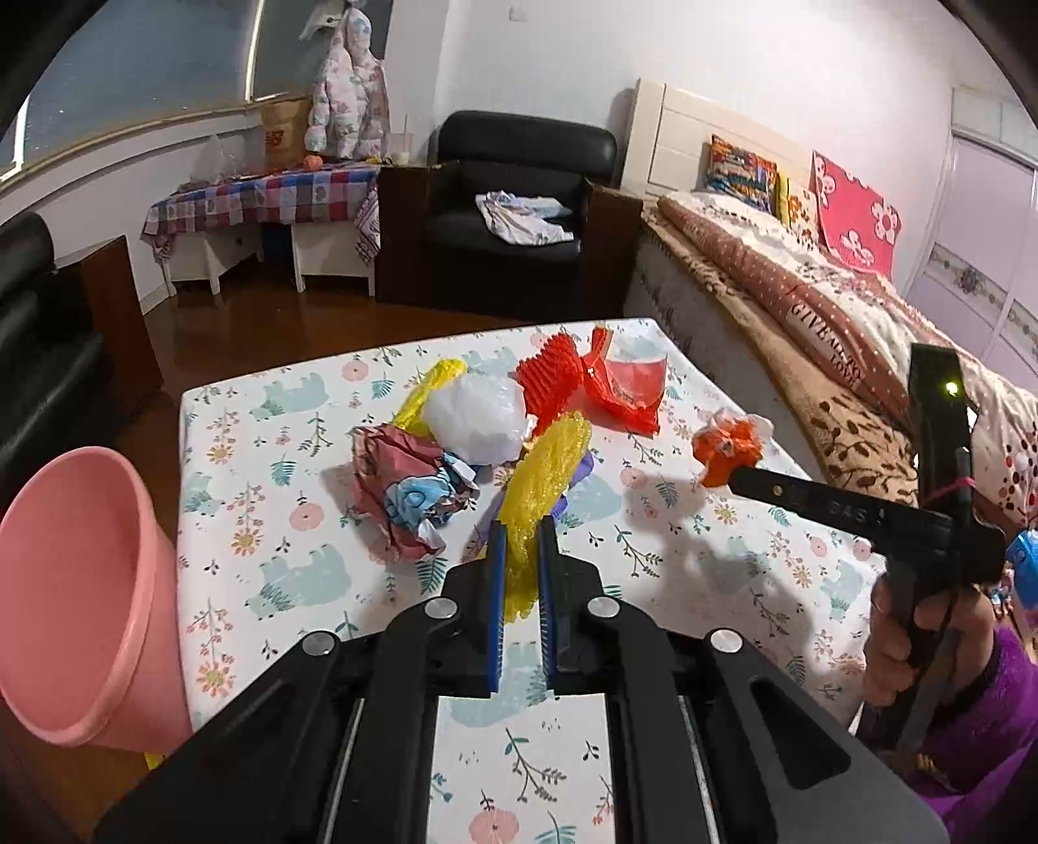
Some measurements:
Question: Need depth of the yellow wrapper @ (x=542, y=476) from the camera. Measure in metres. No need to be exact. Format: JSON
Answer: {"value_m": 0.15}

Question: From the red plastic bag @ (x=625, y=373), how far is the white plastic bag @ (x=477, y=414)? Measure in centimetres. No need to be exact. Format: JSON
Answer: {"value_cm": 20}

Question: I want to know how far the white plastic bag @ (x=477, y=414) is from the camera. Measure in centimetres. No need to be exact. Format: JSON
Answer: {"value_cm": 23}

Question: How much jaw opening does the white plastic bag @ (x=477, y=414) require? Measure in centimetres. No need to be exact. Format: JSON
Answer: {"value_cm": 6}

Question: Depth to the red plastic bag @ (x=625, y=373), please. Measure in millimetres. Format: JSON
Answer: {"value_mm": 377}

